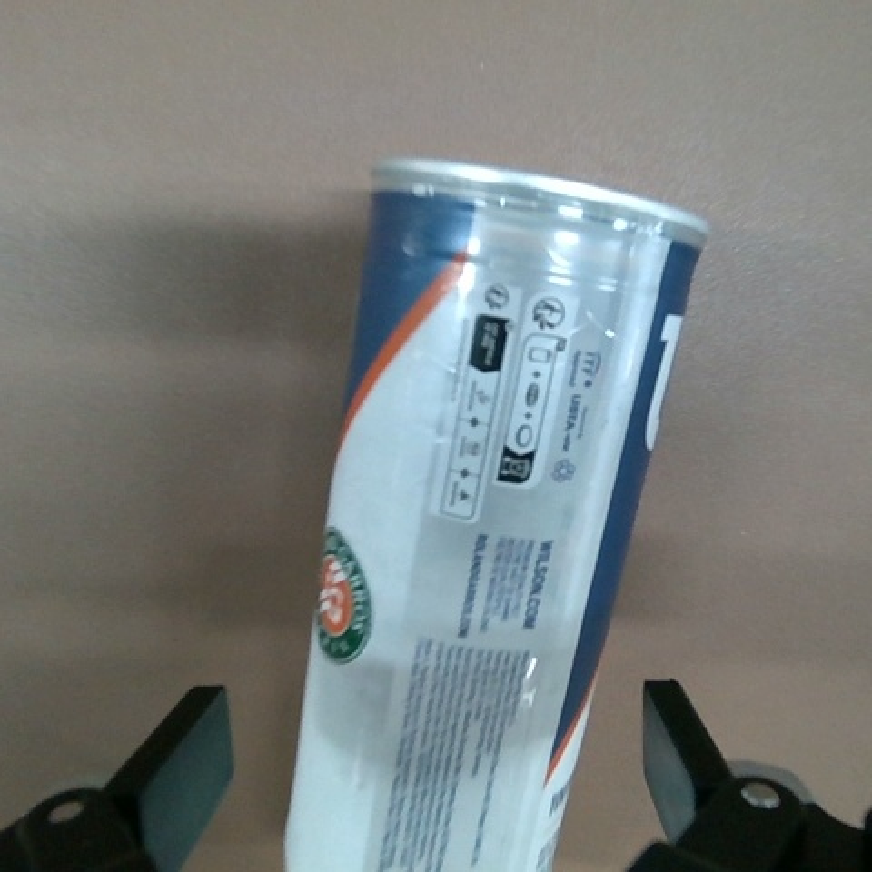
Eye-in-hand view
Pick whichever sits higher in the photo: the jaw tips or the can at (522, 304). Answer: the can at (522, 304)
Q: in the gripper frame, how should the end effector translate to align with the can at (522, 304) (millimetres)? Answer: right by 18, up by 88
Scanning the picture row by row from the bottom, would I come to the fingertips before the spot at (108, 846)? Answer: no
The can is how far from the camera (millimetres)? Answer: 130
